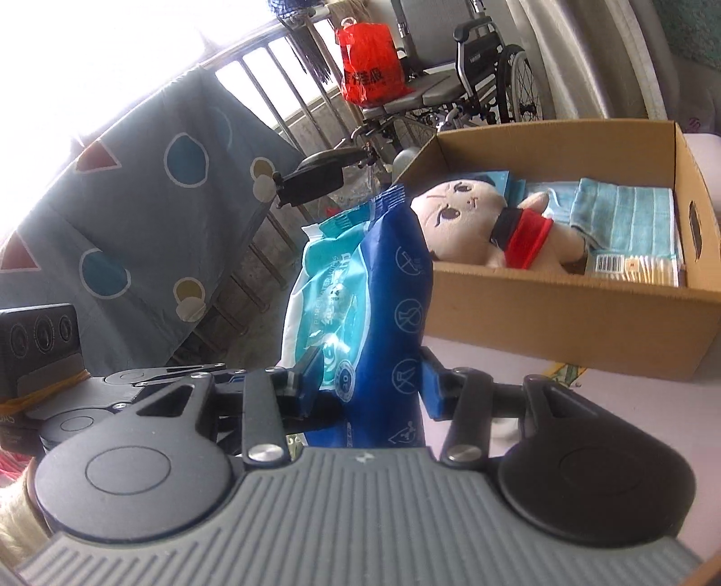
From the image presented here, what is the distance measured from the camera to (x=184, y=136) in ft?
3.857

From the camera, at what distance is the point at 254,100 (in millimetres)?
1407

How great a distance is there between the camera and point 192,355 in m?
1.488

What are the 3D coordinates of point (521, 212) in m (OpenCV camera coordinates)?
(0.182, -0.086, 0.353)

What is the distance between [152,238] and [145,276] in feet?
0.527

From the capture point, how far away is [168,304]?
1.303 metres

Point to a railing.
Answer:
(271, 90)

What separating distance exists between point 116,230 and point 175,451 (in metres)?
1.426

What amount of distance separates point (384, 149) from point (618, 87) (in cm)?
103.8

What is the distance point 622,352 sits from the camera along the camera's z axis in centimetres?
22.8

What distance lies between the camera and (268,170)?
4.778ft

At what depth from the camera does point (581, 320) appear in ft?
0.764

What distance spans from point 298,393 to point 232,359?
1618 mm

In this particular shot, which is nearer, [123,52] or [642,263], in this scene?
[642,263]

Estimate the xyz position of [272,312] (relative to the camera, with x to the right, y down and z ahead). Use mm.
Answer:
(-452, 131, 1631)

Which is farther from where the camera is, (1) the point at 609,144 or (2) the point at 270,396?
(1) the point at 609,144

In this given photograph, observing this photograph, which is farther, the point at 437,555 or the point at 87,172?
the point at 87,172

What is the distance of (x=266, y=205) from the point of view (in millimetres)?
1496
